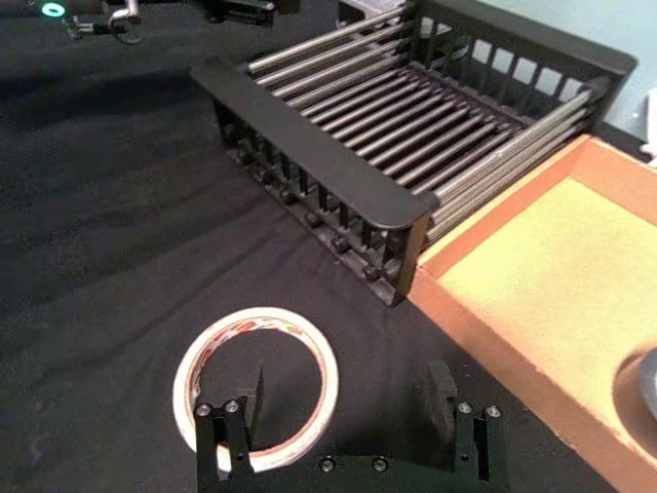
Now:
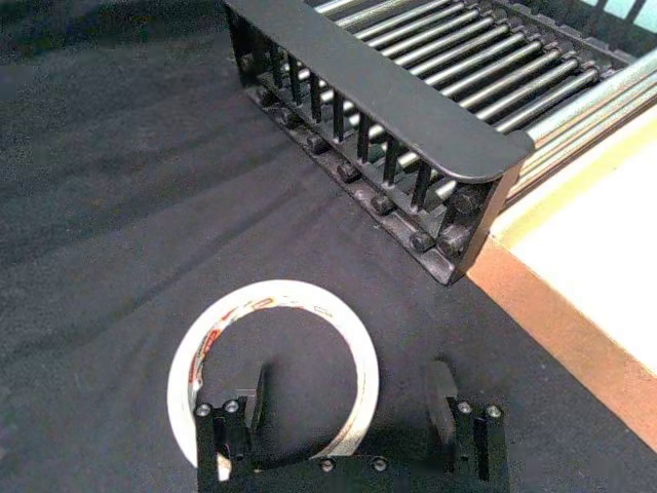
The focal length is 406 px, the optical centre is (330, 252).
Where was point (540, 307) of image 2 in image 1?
[458, 319]
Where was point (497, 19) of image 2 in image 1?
[433, 89]
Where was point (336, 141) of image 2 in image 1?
[302, 195]
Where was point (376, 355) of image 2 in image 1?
[336, 364]
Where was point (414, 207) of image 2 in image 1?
[364, 246]
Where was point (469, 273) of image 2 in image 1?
[409, 296]
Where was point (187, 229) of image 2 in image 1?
[183, 269]
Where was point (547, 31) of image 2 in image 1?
[472, 100]
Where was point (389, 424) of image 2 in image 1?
[347, 414]
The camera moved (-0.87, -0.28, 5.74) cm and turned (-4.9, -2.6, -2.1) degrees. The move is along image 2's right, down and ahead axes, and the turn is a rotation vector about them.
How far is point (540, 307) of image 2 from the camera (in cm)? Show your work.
Match in image 1: (458, 319)
Lens distortion: small
Corrected for the turn = (458, 319) rotated by (4.9, 2.6, 2.1) degrees = (475, 289)
Disparity in x = 475 − 540 = -65 px
Pixels from centre = 475 − 330 = 145 px
Depth = (focal length × move right − pixels from centre × move ahead) ÷ disparity = (406 × (-0.87) − 145 × 5.74) ÷ (-65) = (-353.22 − 832.3) ÷ (-65) = -1185.52 ÷ (-65) = 18.2 cm
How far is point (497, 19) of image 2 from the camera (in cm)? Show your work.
Match in image 1: (433, 89)
Lens distortion: small
Corrected for the turn = (433, 89) rotated by (4.9, 2.6, 2.1) degrees = (464, 49)
Disparity in x = 464 − 497 = -33 px
Pixels from centre = 464 − 330 = 134 px
Depth = (focal length × move right − pixels from centre × move ahead) ÷ disparity = (406 × (-0.87) − 134 × 5.74) ÷ (-33) = (-353.22 − 769.16) ÷ (-33) = -1122.38 ÷ (-33) = 34.0 cm
